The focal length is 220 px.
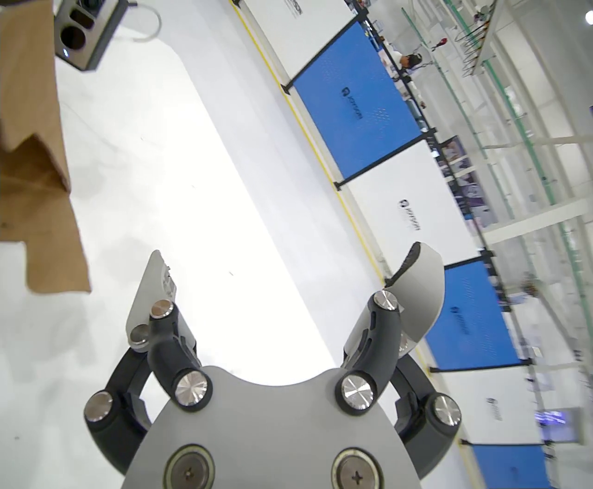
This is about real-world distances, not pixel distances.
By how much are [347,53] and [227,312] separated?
310.6 centimetres

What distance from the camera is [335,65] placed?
246.6cm

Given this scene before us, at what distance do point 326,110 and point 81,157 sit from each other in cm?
298.0

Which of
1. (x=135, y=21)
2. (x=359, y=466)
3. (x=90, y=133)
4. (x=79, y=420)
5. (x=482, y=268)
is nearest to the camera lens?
(x=359, y=466)

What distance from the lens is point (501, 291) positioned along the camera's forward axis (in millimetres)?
2438

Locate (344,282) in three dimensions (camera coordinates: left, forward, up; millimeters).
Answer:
(-592, 2097, -381)

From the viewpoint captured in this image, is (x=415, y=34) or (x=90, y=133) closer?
(x=90, y=133)

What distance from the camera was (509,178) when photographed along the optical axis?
3.159m

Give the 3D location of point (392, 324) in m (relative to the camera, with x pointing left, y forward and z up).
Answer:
(-0.036, 0.071, -0.027)

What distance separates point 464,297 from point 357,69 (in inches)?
116.03

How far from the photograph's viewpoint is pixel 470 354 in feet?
8.901

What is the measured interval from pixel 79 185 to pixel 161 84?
29.7 cm

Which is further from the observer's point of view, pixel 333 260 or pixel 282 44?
pixel 282 44

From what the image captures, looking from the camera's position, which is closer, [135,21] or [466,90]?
[135,21]

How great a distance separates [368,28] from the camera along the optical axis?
219.6cm

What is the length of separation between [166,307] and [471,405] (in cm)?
437.2

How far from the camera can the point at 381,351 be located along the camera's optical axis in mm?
65

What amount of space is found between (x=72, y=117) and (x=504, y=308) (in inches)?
150.53

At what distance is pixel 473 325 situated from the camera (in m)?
2.600

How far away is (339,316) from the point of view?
185.2 centimetres

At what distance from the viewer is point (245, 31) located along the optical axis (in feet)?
8.052

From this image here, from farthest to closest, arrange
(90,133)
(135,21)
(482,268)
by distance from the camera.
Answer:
(482,268) → (135,21) → (90,133)

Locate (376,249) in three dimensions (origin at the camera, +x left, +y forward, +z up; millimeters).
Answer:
(-1288, 2986, -106)
